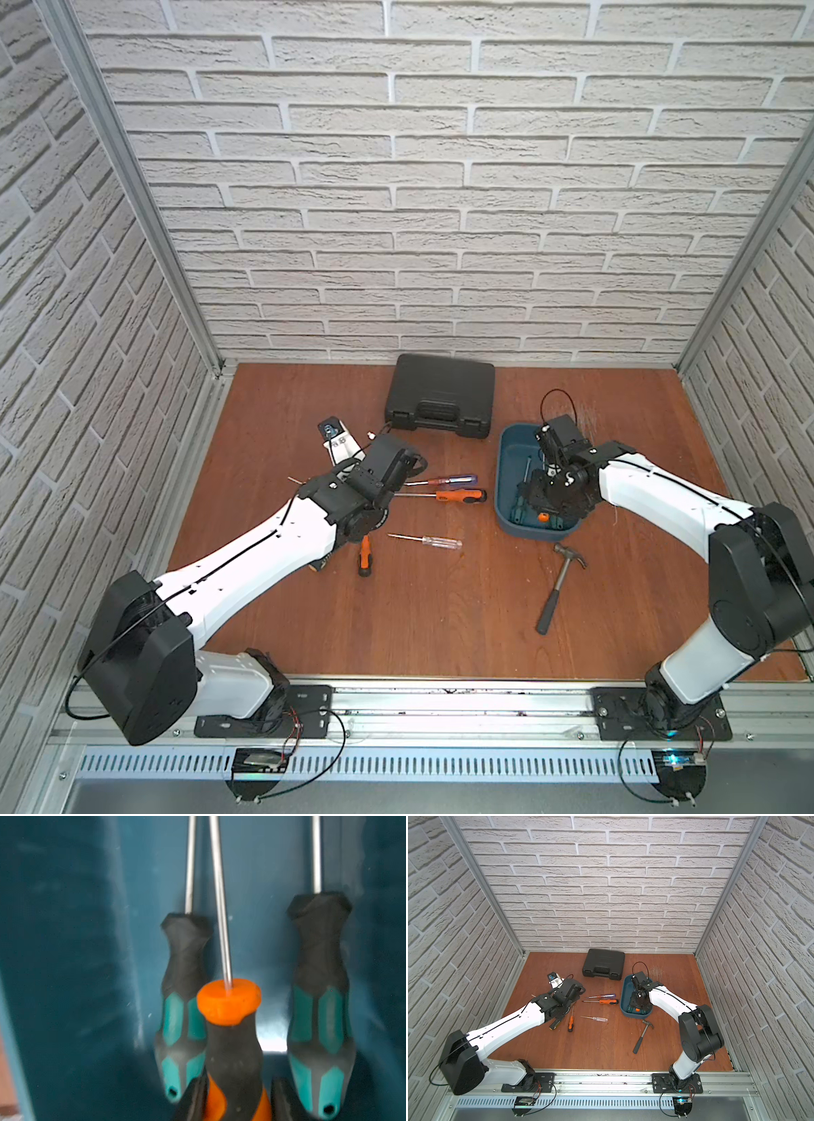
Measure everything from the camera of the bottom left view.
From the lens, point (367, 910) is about 107 mm away.
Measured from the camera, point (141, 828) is 135 mm away.
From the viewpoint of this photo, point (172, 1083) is 130 mm away.
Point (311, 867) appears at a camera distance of 113 mm.
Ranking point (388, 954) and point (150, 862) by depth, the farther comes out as point (150, 862).
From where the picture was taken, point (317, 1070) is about 104 mm away.
